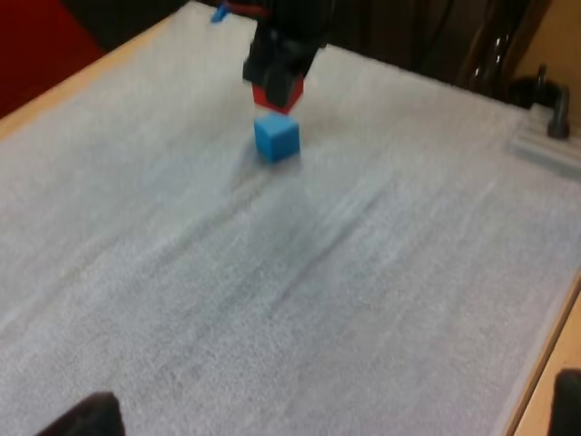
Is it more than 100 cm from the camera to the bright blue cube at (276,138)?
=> No
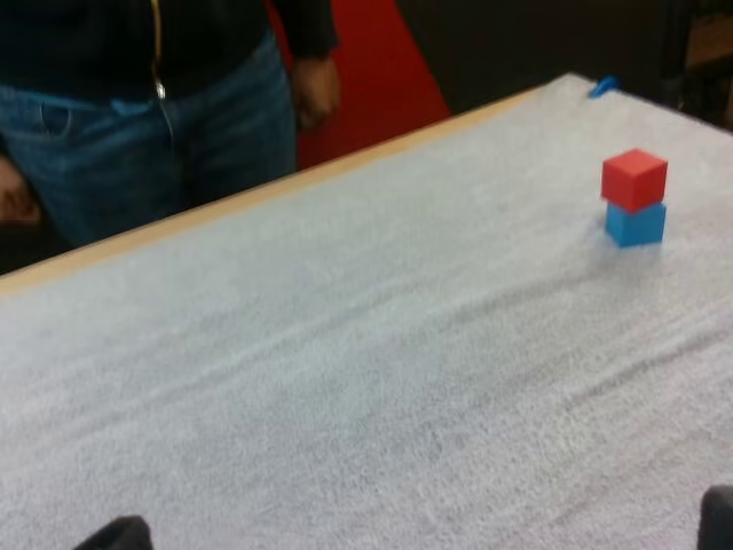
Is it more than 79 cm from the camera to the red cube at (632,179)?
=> No
